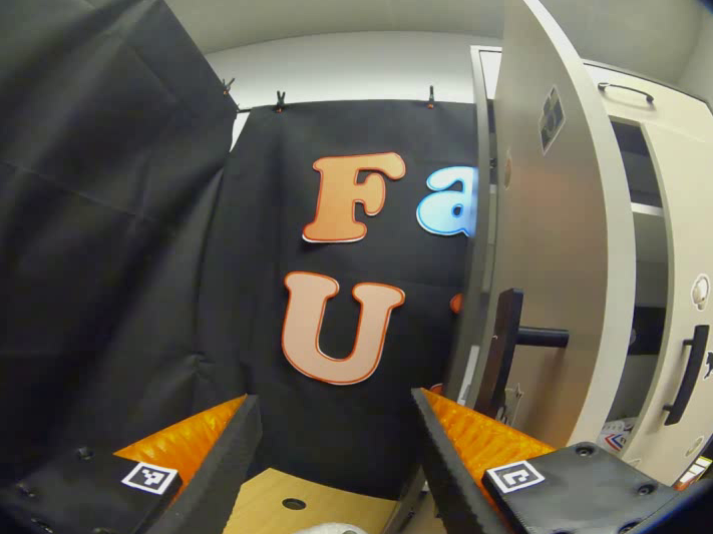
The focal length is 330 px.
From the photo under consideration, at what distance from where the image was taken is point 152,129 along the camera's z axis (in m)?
0.579

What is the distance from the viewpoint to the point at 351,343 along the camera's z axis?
0.806 meters

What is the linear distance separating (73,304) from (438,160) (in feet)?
3.264

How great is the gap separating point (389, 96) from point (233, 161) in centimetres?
61.2

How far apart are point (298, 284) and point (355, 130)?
0.581m

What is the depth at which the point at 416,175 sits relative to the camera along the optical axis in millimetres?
866

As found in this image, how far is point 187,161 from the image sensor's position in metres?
0.733

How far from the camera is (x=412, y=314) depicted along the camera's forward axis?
31.20 inches

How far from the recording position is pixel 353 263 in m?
0.843

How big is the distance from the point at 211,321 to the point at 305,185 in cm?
52.1

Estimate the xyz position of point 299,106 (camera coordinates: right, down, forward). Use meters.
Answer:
(-0.202, -0.668, 1.028)

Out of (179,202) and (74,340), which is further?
(179,202)

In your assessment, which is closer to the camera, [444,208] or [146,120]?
[146,120]

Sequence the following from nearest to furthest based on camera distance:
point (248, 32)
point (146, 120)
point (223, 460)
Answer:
point (223, 460)
point (146, 120)
point (248, 32)

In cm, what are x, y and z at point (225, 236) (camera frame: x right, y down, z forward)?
(-36.8, -9.4, 84.2)

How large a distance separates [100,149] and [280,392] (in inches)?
32.76

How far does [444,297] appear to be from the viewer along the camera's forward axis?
785mm

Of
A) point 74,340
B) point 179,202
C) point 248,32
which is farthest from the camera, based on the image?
point 248,32

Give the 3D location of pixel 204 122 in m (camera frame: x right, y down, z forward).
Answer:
(-0.445, -0.483, 0.779)

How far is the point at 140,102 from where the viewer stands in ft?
1.671

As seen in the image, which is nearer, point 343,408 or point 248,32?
point 343,408

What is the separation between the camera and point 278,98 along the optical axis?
3.426 ft

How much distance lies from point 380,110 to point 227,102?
52.2cm
